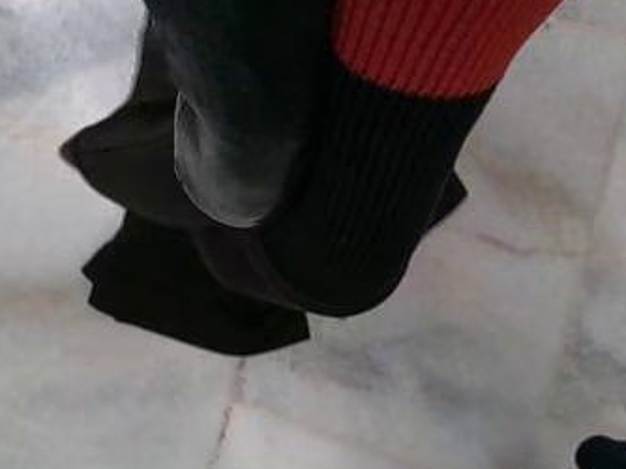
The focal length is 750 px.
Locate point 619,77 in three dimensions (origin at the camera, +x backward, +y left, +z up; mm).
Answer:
(-647, -260, 133)

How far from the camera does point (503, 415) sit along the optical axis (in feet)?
2.133

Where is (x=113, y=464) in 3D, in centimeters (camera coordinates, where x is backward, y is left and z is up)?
(-61.9, 16.8, -19.3)

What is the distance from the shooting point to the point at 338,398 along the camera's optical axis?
63.3 cm

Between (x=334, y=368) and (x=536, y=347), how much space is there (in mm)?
177

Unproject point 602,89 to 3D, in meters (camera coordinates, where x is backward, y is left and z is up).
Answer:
(-0.645, -0.245, 0.123)

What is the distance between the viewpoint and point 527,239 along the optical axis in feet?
2.113

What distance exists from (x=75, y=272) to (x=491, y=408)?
1.216 feet

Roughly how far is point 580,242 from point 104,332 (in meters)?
0.410

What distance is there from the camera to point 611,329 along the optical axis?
2.156ft

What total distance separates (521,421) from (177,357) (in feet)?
0.994

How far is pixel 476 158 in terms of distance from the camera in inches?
25.07

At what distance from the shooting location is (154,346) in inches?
24.30

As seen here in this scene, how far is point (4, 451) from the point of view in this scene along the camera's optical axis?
2.003ft

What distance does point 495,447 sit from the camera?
0.651m

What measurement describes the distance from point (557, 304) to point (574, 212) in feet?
0.263

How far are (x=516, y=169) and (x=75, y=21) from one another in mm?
383

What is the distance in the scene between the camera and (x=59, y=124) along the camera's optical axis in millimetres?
602
